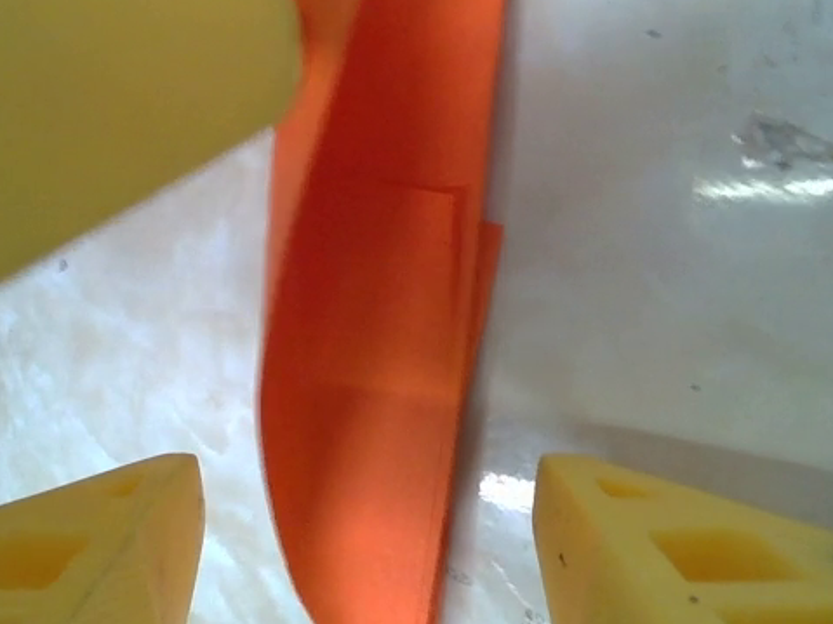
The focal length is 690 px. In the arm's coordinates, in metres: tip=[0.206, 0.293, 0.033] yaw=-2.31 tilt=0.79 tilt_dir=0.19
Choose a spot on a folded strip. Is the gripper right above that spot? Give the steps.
Folded strip: at (383, 325)
Spot straight below the gripper: (463, 439)
Gap right in the picture: about -0.015 m
Gap up in the picture: about 0.018 m
Picture right, in the arm's axes = (cos(yaw), sin(yaw)) = (cos(-2.31), sin(-2.31)) = (-0.674, -0.739)
Picture up, in the arm's axes = (-sin(yaw), cos(yaw)) = (0.739, -0.674)
Move = gap right * picture right + gap up * picture up = -0.015 * (-0.674, -0.739) + 0.018 * (0.739, -0.674) = (0.023, -0.001) m
New position = tip + move = (0.206, 0.293) + (0.023, -0.001) = (0.229, 0.292) m
Length of the move = sqrt(0.023^2 + (-0.001)^2) = 0.023 m
Lined up (within 0.02 m)? 0.023 >= 0.02, so no
